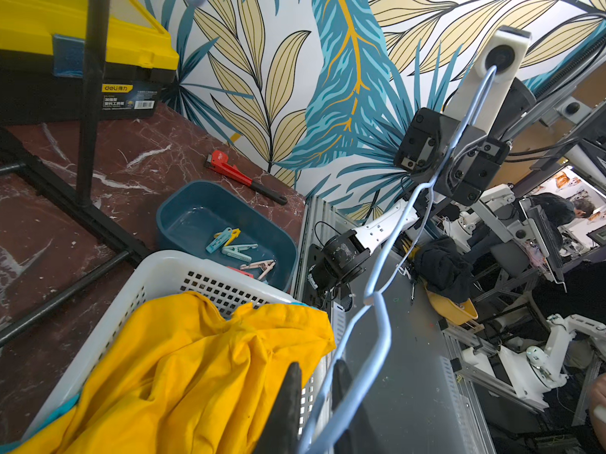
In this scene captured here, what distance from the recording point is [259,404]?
0.264 meters

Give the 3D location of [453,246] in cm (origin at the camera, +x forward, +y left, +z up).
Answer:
(92.1, -56.3, -6.7)

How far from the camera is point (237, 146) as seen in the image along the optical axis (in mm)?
771

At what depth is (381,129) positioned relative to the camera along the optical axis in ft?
2.234

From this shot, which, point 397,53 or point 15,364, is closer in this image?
point 15,364

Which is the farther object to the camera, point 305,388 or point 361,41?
point 361,41

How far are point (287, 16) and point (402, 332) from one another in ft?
2.500

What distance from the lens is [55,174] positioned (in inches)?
15.97

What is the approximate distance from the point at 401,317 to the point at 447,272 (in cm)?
18.8

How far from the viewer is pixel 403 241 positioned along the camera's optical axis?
3.059 ft

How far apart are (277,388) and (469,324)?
2.808 feet

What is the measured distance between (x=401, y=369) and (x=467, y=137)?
53.3cm

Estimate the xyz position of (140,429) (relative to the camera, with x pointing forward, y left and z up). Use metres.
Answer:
(0.214, 0.130, -0.154)

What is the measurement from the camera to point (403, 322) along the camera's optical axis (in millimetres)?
690

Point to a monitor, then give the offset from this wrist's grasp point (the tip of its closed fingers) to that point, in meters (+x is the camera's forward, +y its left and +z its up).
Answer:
[544, 239], offset (0.409, -0.500, 0.025)

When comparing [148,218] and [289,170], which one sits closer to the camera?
[148,218]

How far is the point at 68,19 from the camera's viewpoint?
1.257ft

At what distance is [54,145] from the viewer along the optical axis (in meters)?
0.448
